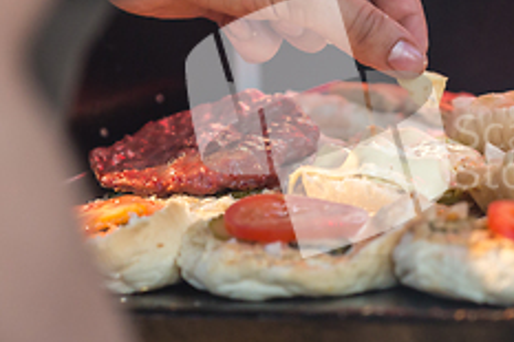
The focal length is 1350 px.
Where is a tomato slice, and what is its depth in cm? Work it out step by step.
Pixel: (292, 219)
Edge pixels: (226, 217), (367, 219)
Size in pixels = sqrt((367 - 226)**2 + (219 - 217)**2) = 141 px
True size ~ 6.3 cm
Distance from the camera = focal length * true size / size in pixels = 1350 * 6.3 / 141 = 60.3 cm
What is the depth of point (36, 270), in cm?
38.2
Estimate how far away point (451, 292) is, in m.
0.56
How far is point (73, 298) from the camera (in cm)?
38.7
